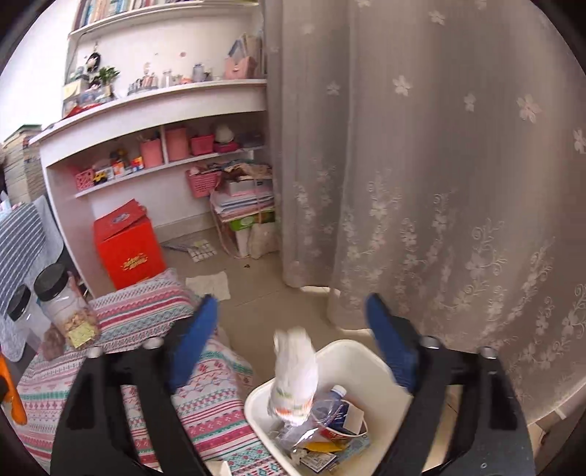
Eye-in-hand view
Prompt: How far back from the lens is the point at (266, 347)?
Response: About 62.3 cm.

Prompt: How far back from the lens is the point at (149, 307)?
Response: About 40.0 cm.

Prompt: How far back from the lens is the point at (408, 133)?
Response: About 33.4 cm.

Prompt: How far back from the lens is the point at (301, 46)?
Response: About 42.7 cm.

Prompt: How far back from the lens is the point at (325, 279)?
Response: About 78.1 cm.

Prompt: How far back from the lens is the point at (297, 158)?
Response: About 59.8 cm.

